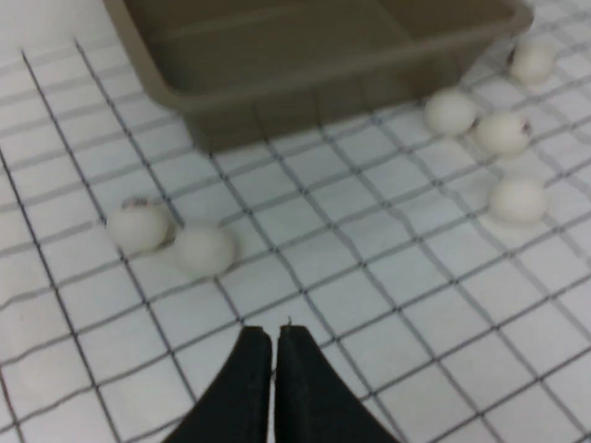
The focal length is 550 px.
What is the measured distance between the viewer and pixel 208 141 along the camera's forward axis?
44.1 centimetres

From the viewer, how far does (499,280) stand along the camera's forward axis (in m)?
0.41

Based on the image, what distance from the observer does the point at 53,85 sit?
0.51 meters

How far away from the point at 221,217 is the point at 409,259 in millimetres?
146

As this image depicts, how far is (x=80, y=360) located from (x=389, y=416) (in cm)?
19.4

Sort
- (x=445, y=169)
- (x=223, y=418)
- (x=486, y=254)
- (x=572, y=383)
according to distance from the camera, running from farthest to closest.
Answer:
(x=445, y=169) > (x=486, y=254) > (x=572, y=383) > (x=223, y=418)

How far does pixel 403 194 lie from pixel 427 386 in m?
0.17

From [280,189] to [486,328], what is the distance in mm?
187

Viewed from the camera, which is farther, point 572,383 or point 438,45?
point 438,45

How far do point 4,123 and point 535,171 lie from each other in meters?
0.47

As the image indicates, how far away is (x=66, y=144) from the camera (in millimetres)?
470

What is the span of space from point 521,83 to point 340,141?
22.1 cm

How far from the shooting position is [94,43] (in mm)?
539

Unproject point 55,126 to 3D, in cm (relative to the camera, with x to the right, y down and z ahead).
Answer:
(-21.3, -8.5, 48.4)

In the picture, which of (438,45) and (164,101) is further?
(438,45)

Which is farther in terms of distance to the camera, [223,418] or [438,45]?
[438,45]

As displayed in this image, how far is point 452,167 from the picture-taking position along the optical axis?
0.49 meters

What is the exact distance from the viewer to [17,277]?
0.38 meters

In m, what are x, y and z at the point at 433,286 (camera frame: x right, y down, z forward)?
(0.099, 0.047, 0.406)

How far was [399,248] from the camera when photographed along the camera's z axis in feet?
1.40

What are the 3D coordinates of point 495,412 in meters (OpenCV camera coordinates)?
(0.122, 0.117, 0.349)

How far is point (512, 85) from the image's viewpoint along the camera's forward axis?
58.2 cm

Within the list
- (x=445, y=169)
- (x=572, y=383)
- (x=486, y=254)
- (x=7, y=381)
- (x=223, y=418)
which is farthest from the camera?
(x=445, y=169)
